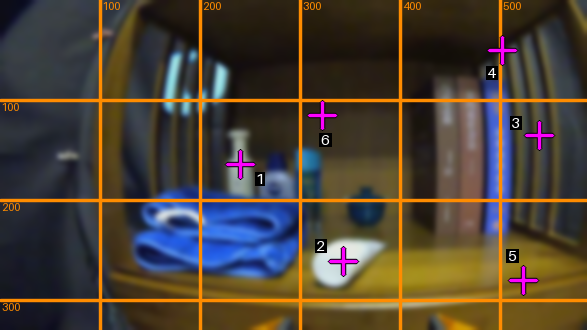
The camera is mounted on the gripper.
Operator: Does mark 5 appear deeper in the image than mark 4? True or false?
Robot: False.
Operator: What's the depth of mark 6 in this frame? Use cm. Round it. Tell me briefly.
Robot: The camera is 57 cm from mark 6.
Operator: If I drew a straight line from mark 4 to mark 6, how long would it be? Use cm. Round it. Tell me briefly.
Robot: Estimated: 38 cm.
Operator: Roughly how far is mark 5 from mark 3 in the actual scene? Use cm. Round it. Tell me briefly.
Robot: Around 26 cm.
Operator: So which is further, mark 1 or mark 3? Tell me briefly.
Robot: Mark 1, it's more distant.
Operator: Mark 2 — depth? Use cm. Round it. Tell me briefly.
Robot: I'd say 21 cm.
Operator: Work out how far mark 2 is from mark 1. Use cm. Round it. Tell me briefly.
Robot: Roughly 30 cm.
